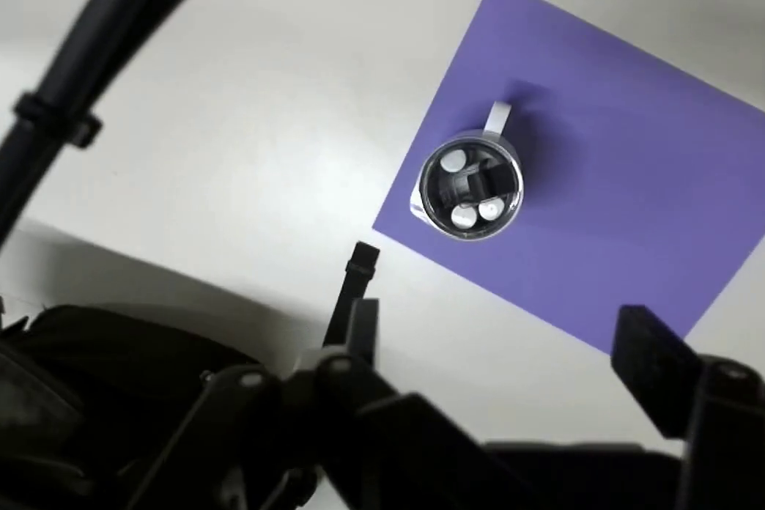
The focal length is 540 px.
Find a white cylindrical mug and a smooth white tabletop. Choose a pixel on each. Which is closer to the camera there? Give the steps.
White cylindrical mug: at (470, 189), depth ≈ 43.7 cm
Smooth white tabletop: at (222, 154), depth ≈ 56.7 cm
Comparison: 43.7 < 56.7
Closer to the camera: white cylindrical mug
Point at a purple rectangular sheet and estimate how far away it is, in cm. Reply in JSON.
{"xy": [656, 197], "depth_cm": 49.9}
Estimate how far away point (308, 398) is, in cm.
11.5
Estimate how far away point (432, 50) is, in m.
0.497
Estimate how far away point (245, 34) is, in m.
0.524
